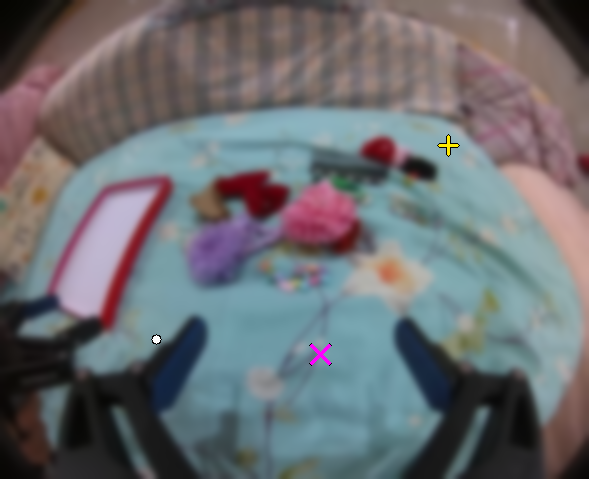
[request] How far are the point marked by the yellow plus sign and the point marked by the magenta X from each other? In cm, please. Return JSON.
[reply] {"value_cm": 48.8}
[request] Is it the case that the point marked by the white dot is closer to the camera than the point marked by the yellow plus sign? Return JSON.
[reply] {"value": true}
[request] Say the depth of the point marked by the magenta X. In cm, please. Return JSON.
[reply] {"value_cm": 17.3}
